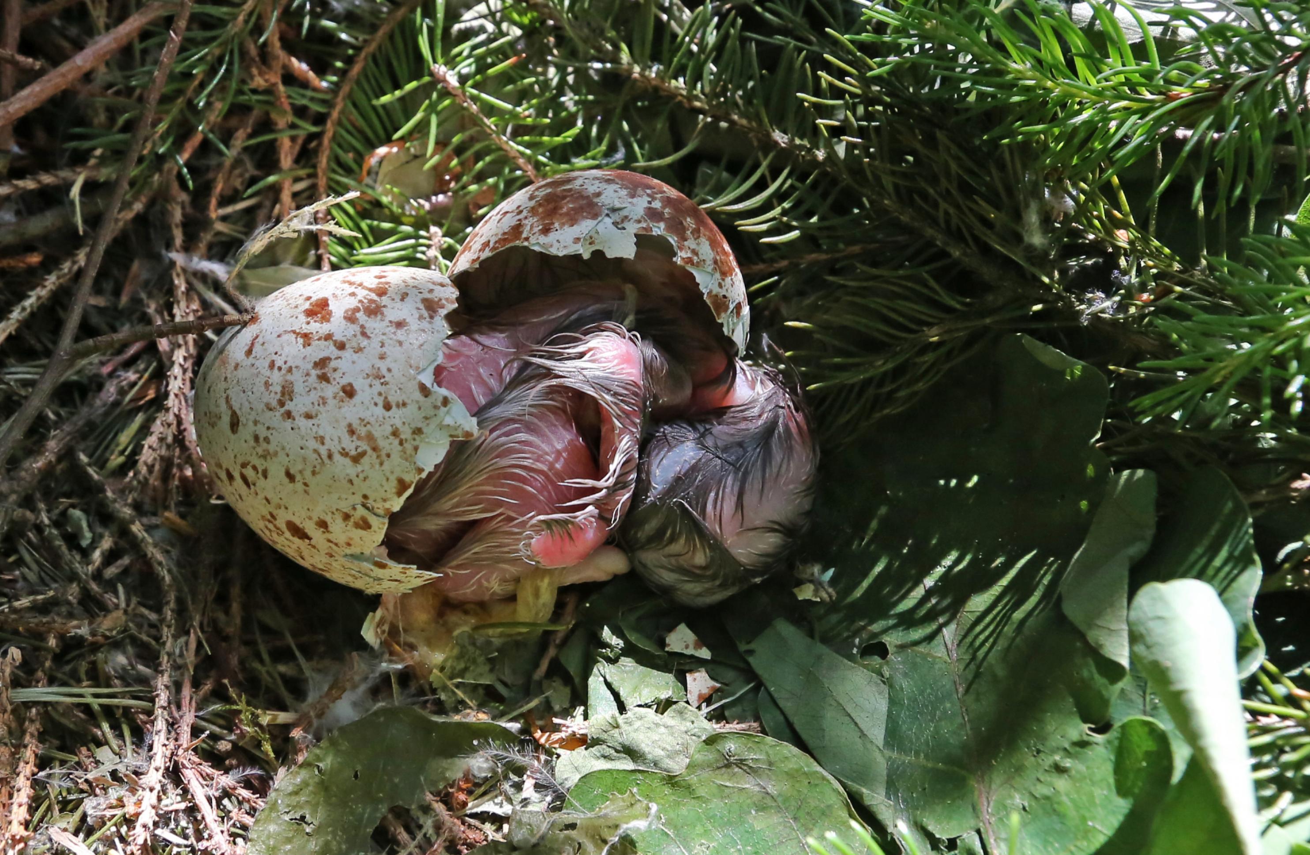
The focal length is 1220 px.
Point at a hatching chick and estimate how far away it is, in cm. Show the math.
Pixel: (532, 452)
Edges: (467, 601), (606, 292)
Span in pixels = sqrt((606 - 467)^2 + (601 - 292)^2) = 339 px
Physical span: about 5.0 cm
Distance = focal length * physical span / span in pixels = 1220 * 5.0 / 339 = 18.0 cm
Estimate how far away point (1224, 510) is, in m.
0.154
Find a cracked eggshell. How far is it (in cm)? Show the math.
Pixel: (332, 416)
Edges: (300, 563), (363, 267)
Span in pixels = sqrt((363 - 300)^2 + (563 - 267)^2) = 303 px
Physical span: about 4.2 cm
Distance = focal length * physical span / span in pixels = 1220 * 4.2 / 303 = 16.9 cm
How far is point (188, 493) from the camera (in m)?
0.206
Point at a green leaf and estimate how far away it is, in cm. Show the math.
Pixel: (979, 616)
Edges: (967, 364), (991, 851)
Span in pixels = sqrt((991 - 967)^2 + (851 - 364)^2) = 488 px
Physical span: about 6.8 cm
Distance = focal length * physical span / span in pixels = 1220 * 6.8 / 488 = 17.0 cm
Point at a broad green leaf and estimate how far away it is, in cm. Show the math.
Pixel: (729, 799)
Edges: (569, 796), (849, 804)
Span in pixels = sqrt((849 - 569)^2 + (804 - 796)^2) = 280 px
Physical span: about 3.8 cm
Distance = focal length * physical span / span in pixels = 1220 * 3.8 / 280 = 16.6 cm
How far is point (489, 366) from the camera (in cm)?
18.1
